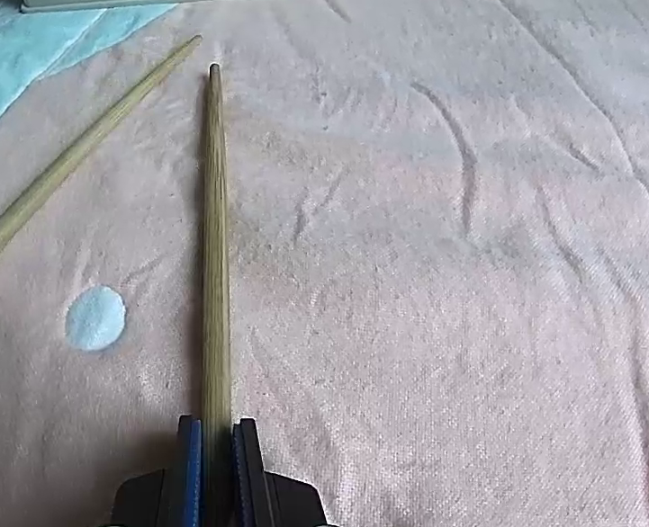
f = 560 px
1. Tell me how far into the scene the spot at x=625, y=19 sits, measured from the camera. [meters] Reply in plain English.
The spot at x=625, y=19 has a depth from the camera of 0.286 m.
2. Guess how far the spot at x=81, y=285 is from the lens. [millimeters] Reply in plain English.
Relative to the camera, the spot at x=81, y=285 sits at a depth of 154 mm.
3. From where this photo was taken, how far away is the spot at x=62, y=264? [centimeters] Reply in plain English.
The spot at x=62, y=264 appears at a camera distance of 15.9 cm.
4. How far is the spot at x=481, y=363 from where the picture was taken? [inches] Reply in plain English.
The range from the camera to the spot at x=481, y=363 is 5.5 in.
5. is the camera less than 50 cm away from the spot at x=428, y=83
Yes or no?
Yes
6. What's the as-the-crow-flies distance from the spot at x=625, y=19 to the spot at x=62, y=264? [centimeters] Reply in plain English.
The straight-line distance between the spot at x=625, y=19 and the spot at x=62, y=264 is 33.9 cm.
